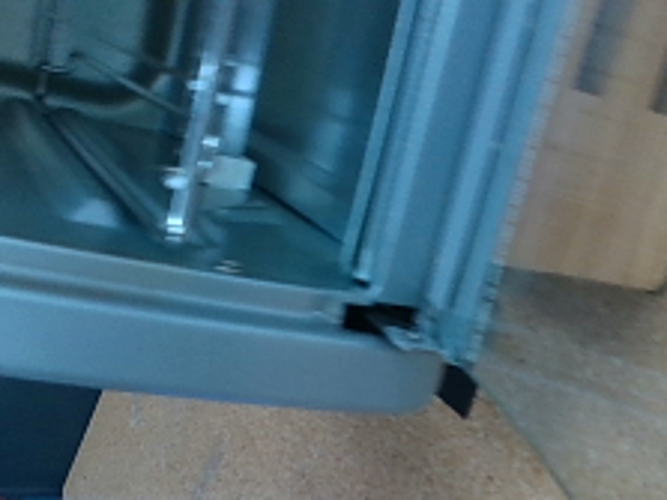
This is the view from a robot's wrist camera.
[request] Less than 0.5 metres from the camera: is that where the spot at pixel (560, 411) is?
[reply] yes
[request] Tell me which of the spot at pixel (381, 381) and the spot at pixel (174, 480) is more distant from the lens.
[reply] the spot at pixel (174, 480)
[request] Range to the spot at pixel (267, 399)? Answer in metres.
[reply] 0.200 metres
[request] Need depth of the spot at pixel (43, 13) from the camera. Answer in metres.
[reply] 0.370 metres
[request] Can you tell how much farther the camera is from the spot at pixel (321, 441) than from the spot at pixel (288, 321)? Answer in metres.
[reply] 0.203 metres
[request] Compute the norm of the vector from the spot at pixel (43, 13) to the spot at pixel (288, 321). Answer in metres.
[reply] 0.228 metres
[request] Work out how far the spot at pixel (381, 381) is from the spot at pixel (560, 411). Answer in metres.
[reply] 0.088 metres
